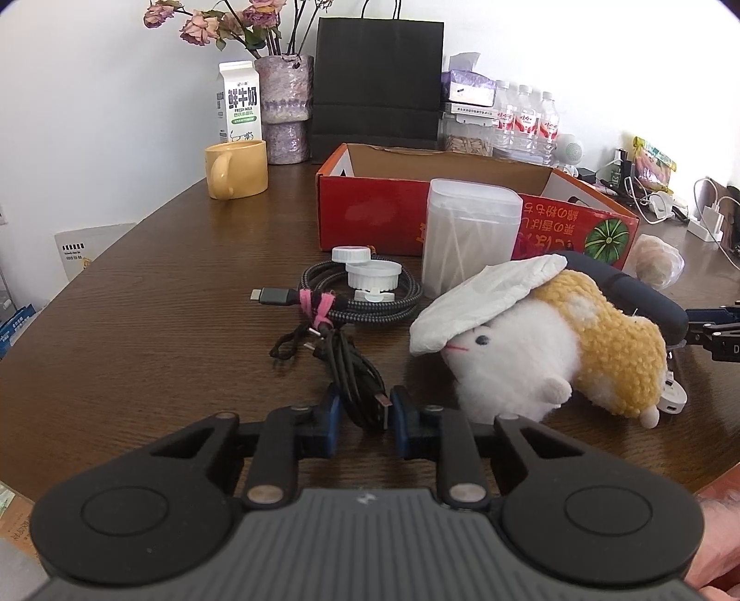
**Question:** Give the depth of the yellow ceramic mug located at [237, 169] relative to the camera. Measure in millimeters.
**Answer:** The yellow ceramic mug located at [237, 169] sits about 435 mm away.

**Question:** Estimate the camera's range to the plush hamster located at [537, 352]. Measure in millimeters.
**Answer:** Close to 139 mm.

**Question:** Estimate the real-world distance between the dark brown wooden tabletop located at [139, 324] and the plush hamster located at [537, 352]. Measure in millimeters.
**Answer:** The distance is about 259 mm.

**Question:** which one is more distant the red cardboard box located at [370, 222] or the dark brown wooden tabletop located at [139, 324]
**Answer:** That would be the red cardboard box.

